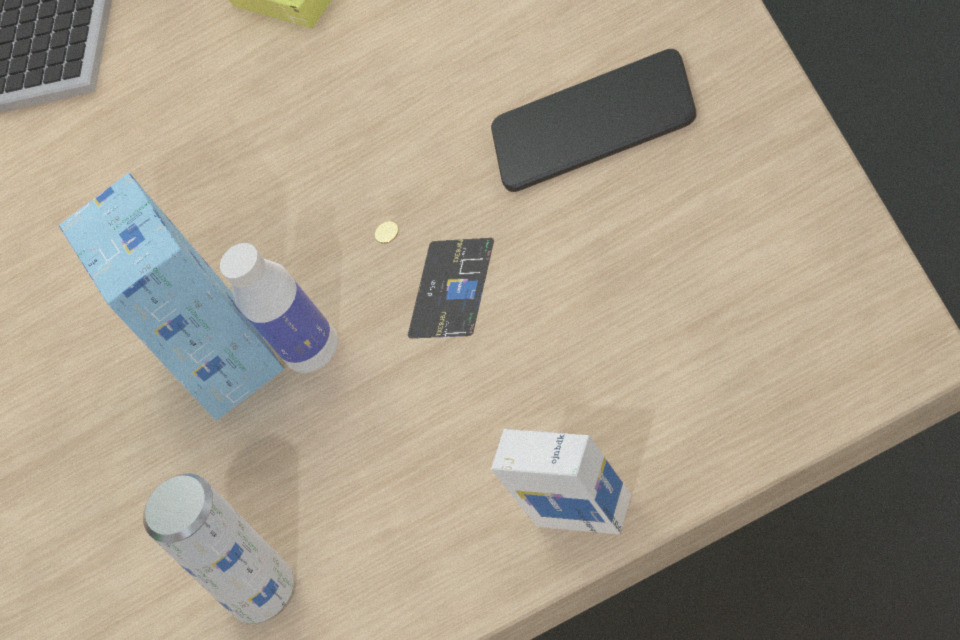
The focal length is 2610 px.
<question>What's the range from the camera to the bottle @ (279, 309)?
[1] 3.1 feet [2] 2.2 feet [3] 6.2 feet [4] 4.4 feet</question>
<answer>3</answer>
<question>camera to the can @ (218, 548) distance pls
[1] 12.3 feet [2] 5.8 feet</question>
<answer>2</answer>
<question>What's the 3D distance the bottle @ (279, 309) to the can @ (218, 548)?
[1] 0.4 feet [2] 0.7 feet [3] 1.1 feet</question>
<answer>2</answer>
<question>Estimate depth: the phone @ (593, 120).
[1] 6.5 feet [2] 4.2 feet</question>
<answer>1</answer>
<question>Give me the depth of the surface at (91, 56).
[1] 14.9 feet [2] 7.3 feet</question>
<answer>2</answer>
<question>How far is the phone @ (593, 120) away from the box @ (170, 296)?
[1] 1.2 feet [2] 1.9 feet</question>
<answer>1</answer>
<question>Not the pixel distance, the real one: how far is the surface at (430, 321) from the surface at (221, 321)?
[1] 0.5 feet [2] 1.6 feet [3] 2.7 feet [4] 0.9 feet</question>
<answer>1</answer>
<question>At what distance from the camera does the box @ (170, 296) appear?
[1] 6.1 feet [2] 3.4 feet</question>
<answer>1</answer>
